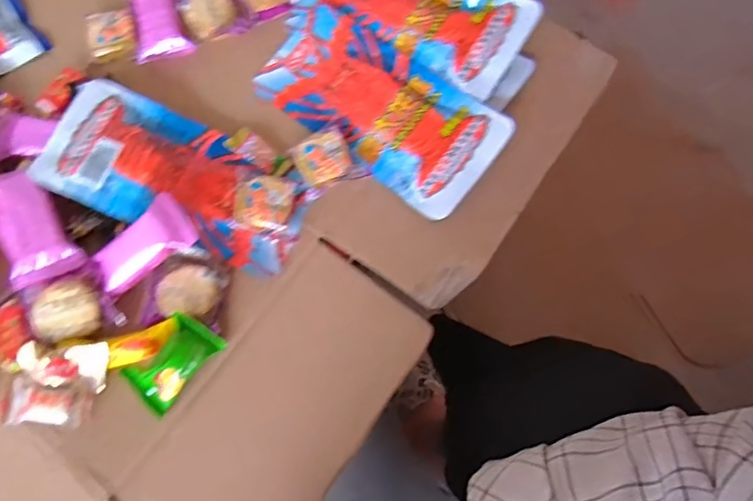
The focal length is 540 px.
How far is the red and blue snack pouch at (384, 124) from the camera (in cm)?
44.5
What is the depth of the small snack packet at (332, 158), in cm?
42.5
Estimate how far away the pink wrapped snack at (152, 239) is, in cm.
38.4
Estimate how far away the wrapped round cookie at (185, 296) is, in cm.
38.6
